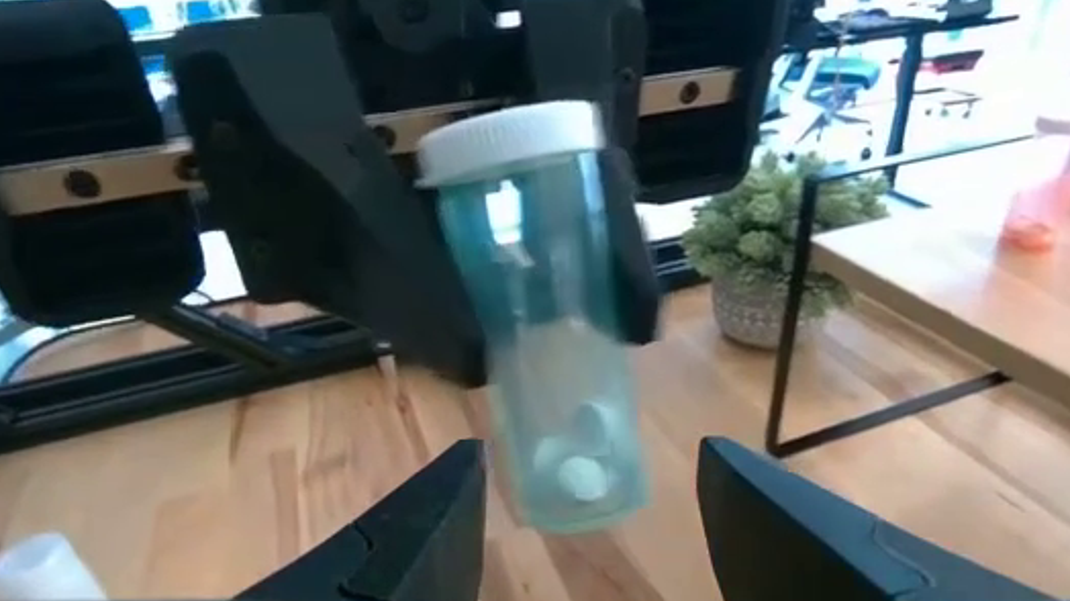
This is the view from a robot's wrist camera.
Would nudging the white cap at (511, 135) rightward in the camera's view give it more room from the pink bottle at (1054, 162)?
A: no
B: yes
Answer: A: no
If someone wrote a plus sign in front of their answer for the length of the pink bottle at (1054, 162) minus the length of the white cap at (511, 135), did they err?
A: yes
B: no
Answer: B: no
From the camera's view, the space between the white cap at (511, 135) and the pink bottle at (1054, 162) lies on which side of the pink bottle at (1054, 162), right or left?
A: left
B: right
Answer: A: left
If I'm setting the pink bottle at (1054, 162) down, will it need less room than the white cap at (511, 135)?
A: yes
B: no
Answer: B: no
